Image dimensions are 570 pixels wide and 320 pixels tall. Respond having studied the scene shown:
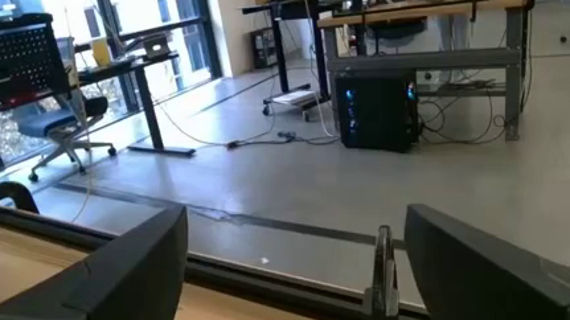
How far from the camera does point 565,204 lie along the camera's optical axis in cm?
190.4

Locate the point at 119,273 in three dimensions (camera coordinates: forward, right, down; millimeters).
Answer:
(68, -27, 18)

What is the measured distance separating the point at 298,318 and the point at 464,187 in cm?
201.3

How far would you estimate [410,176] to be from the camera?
2.341 m

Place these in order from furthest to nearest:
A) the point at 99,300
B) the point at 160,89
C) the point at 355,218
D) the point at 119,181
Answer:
the point at 160,89, the point at 119,181, the point at 355,218, the point at 99,300

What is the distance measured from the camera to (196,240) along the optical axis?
6.458 feet

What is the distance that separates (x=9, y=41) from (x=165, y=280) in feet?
8.074

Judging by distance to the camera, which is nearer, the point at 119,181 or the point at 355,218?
the point at 355,218

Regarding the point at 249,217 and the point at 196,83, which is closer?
the point at 249,217

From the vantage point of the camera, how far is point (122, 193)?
249.5 cm

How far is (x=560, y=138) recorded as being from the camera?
2.504 meters

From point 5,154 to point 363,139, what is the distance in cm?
254.3

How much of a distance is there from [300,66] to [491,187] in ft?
9.809

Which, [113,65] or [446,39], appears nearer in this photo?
[113,65]

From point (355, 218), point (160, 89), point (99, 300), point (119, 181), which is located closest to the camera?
point (99, 300)

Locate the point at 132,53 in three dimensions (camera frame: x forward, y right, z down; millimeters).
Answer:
(2496, -912, -637)

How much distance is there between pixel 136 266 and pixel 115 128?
388.2 cm

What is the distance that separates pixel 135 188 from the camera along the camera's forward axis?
255.9cm

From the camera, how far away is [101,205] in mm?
2370

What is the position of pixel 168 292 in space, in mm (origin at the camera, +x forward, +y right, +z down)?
(89, -25, 28)

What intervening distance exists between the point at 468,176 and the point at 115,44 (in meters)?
2.224

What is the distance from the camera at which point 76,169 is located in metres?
2.977

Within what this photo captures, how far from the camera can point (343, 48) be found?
3228 millimetres
